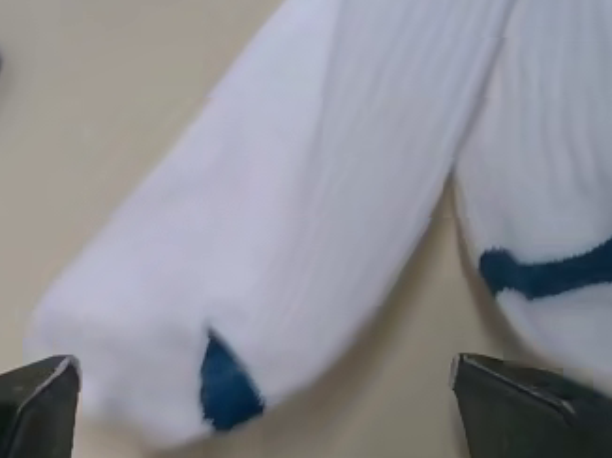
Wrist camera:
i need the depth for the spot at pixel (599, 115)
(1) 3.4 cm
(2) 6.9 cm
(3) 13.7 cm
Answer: 3
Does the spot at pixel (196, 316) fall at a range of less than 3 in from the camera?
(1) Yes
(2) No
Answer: 2
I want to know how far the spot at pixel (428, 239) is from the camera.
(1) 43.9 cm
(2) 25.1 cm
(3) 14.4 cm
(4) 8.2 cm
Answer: 3
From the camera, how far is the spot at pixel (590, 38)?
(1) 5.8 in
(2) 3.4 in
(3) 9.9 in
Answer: 1
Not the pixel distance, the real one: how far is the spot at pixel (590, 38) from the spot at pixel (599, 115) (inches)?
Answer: 0.7 in
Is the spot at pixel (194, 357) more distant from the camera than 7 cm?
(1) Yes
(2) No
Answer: 1
